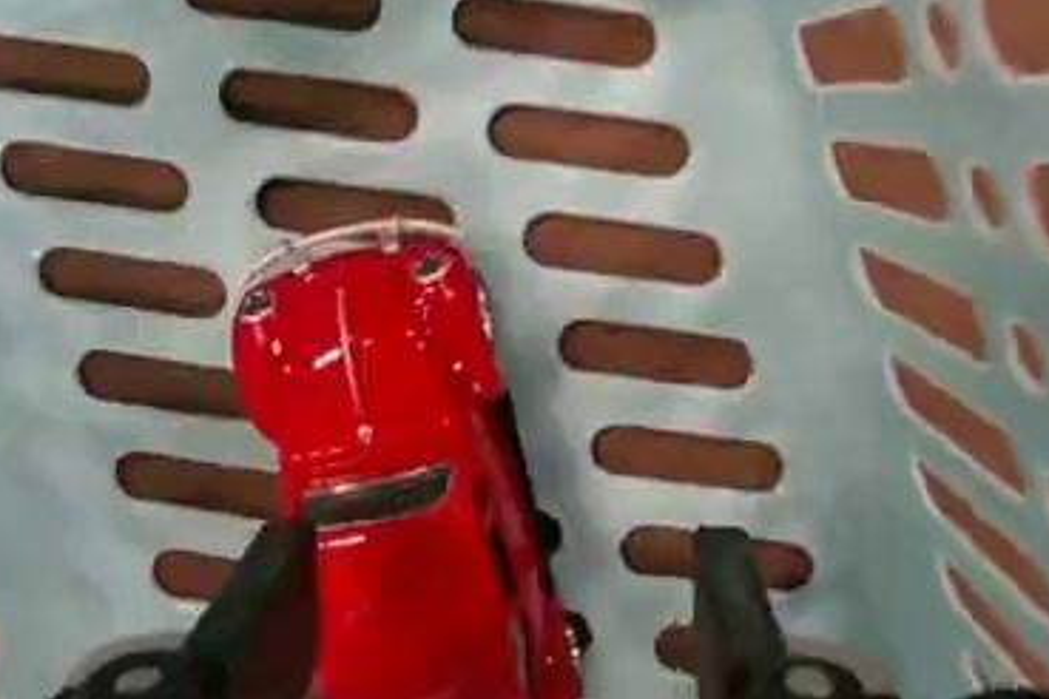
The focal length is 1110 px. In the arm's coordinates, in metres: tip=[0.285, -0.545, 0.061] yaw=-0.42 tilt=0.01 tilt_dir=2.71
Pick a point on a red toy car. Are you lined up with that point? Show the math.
Red toy car: at (399, 518)
Where the gripper would land: (526, 478)
Offset right in the image: about -0.020 m
Offset up in the image: about -0.001 m
Image right, in the arm's axes = (cos(yaw), sin(yaw)) = (cos(-0.42), sin(-0.42)) = (0.913, -0.408)
Image up, in the arm's axes = (-sin(yaw), cos(yaw)) = (0.408, 0.913)
Move = offset right * image right + offset up * image up = -0.020 * (0.913, -0.408) + (-0.001) * (0.408, 0.913) = (-0.019, 0.007) m
Target = tip + move = (0.285, -0.545) + (-0.019, 0.007) = (0.266, -0.538) m
Length of the move = sqrt((-0.019)^2 + 0.007^2) = 0.02025 m
Lined up (within 0.02 m)? 0.02025 >= 0.02, so no
